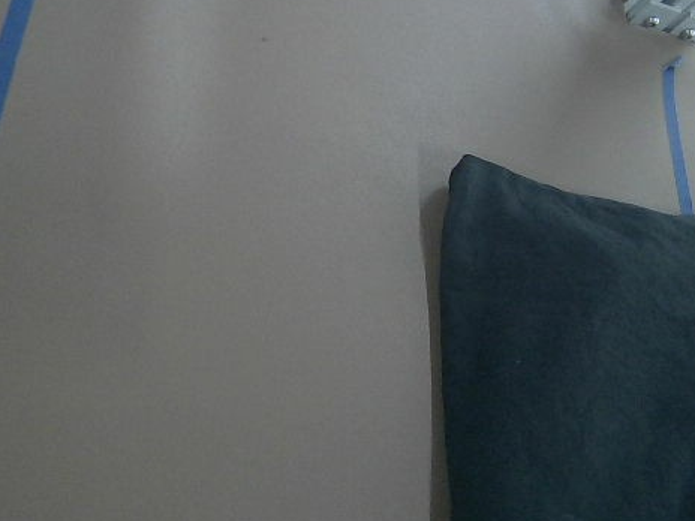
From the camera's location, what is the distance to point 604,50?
46.4 cm

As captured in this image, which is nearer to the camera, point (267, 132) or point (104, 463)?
point (104, 463)

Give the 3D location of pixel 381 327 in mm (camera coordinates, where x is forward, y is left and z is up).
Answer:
(344, -17, -33)

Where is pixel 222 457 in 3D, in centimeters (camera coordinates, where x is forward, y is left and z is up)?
(29.9, 5.3, -8.3)

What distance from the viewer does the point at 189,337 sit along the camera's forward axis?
312 millimetres

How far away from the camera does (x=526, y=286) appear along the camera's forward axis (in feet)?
1.222

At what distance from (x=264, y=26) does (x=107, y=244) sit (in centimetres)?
15.3

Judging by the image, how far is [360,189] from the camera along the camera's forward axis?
367 mm

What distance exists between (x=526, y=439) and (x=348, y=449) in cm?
9.0

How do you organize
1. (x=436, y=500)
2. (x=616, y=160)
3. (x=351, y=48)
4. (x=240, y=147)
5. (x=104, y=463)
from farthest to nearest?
(x=616, y=160) > (x=351, y=48) > (x=240, y=147) > (x=436, y=500) > (x=104, y=463)

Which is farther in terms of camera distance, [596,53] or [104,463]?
[596,53]

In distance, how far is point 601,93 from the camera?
450 mm

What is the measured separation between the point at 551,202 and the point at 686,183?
0.373ft

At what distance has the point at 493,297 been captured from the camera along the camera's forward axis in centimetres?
36.3

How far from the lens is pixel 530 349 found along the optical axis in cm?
36.0

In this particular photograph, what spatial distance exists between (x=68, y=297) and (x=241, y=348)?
77 millimetres

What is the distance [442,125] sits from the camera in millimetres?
399

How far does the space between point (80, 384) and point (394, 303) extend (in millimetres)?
150

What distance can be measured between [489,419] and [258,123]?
188mm

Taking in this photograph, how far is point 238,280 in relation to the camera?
0.328 metres

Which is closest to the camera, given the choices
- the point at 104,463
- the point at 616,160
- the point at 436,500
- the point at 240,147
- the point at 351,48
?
the point at 104,463

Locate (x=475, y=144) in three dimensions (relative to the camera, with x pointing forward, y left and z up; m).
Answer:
(0.402, -0.075, 0.068)

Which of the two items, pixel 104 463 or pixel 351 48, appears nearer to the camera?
pixel 104 463
